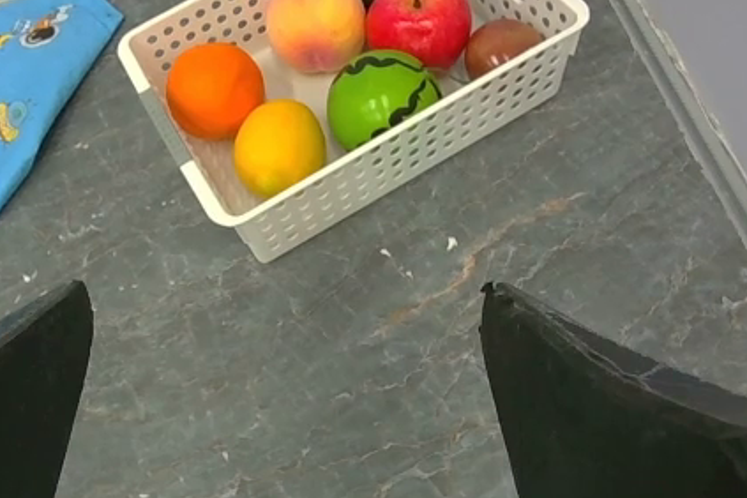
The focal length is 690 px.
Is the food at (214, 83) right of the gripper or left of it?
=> left
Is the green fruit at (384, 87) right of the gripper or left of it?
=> right
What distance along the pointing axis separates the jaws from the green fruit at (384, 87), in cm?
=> 28.2 cm
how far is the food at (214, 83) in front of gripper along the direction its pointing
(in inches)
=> 12.6 in
